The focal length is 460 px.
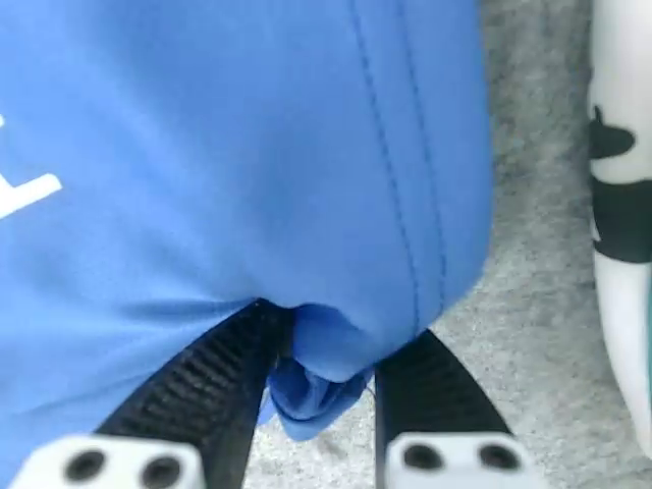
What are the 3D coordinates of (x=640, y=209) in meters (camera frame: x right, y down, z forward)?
(0.059, -0.006, 0.085)

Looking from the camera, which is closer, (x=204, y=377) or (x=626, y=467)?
(x=204, y=377)

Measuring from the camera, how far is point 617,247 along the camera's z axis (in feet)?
0.30

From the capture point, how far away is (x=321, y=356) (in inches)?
4.26

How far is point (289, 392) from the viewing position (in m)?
0.12

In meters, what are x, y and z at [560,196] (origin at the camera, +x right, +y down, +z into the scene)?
(0.050, -0.009, 0.097)

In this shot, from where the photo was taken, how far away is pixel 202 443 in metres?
0.08

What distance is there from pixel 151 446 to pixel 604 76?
9.4 centimetres

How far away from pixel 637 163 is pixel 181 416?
0.09m

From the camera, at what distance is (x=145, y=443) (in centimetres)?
7.6

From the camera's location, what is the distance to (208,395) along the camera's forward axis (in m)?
0.09

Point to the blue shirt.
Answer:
(256, 152)

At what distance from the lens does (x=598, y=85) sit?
7.6 cm

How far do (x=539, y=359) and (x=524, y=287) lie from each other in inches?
1.07

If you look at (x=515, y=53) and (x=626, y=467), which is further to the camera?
(x=626, y=467)

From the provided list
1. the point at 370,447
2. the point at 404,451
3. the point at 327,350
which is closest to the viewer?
the point at 404,451

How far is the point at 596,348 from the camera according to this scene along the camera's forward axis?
0.406ft

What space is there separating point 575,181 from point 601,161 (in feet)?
0.04
